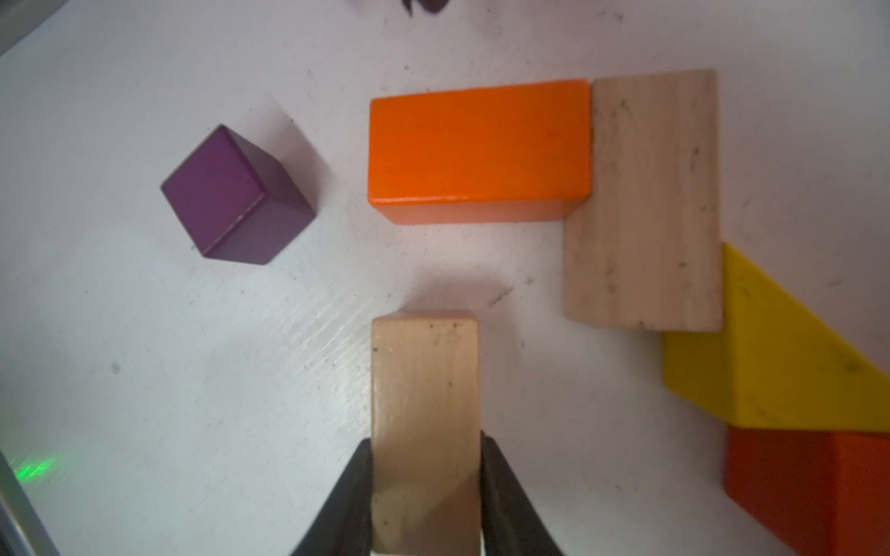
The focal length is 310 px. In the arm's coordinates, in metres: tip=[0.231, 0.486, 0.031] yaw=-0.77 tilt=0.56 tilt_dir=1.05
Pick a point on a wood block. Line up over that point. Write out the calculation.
Wood block: at (422, 367)
Going straight down, the gripper lands at: (433, 455)
Error right in the image ~ 0.000 m
Error up in the image ~ 0.028 m
Image right, in the arm's axes = (cos(yaw), sin(yaw)) = (cos(-0.77), sin(-0.77)) = (0.718, -0.696)
Image up, in the arm's axes = (-sin(yaw), cos(yaw)) = (0.696, 0.718)
Move = error right * image right + error up * image up = 0.000 * (0.718, -0.696) + 0.028 * (0.696, 0.718) = (0.019, 0.020) m
Target = tip + move = (0.231, 0.486) + (0.019, 0.020) = (0.250, 0.506) m
Distance to move = sqrt(0.019**2 + 0.020**2) = 0.028 m
Already lined up (within 0.02 m)? 0.028 >= 0.02, so no
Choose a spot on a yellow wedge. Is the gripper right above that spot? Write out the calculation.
Yellow wedge: at (770, 355)
Going straight down, the gripper lands at: (433, 455)
Error right in the image ~ 0.081 m
Error up in the image ~ 0.033 m
Image right, in the arm's axes = (cos(yaw), sin(yaw)) = (cos(-0.77), sin(-0.77)) = (0.718, -0.696)
Image up, in the arm's axes = (-sin(yaw), cos(yaw)) = (0.696, 0.718)
Move = error right * image right + error up * image up = 0.081 * (0.718, -0.696) + 0.033 * (0.696, 0.718) = (0.081, -0.033) m
Target = tip + move = (0.231, 0.486) + (0.081, -0.033) = (0.312, 0.453) m
Distance to move = sqrt(0.081**2 + (-0.033)**2) = 0.087 m
Lined up (within 0.02 m)? 0.087 >= 0.02, so no
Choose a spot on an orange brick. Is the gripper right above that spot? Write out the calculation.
Orange brick: at (476, 149)
Going straight down, the gripper lands at: (433, 455)
Error right in the image ~ 0.013 m
Error up in the image ~ 0.082 m
Image right, in the arm's axes = (cos(yaw), sin(yaw)) = (cos(-0.77), sin(-0.77)) = (0.718, -0.696)
Image up, in the arm's axes = (-sin(yaw), cos(yaw)) = (0.696, 0.718)
Move = error right * image right + error up * image up = 0.013 * (0.718, -0.696) + 0.082 * (0.696, 0.718) = (0.066, 0.050) m
Target = tip + move = (0.231, 0.486) + (0.066, 0.050) = (0.297, 0.536) m
Distance to move = sqrt(0.066**2 + 0.050**2) = 0.083 m
Lined up (within 0.02 m)? 0.083 >= 0.02, so no
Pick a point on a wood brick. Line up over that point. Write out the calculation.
Wood brick: at (645, 202)
Going straight down, the gripper lands at: (433, 455)
Error right in the image ~ 0.055 m
Error up in the image ~ 0.067 m
Image right, in the arm's axes = (cos(yaw), sin(yaw)) = (cos(-0.77), sin(-0.77)) = (0.718, -0.696)
Image up, in the arm's axes = (-sin(yaw), cos(yaw)) = (0.696, 0.718)
Move = error right * image right + error up * image up = 0.055 * (0.718, -0.696) + 0.067 * (0.696, 0.718) = (0.086, 0.010) m
Target = tip + move = (0.231, 0.486) + (0.086, 0.010) = (0.317, 0.496) m
Distance to move = sqrt(0.086**2 + 0.010**2) = 0.087 m
Already lined up (within 0.02 m)? 0.087 >= 0.02, so no
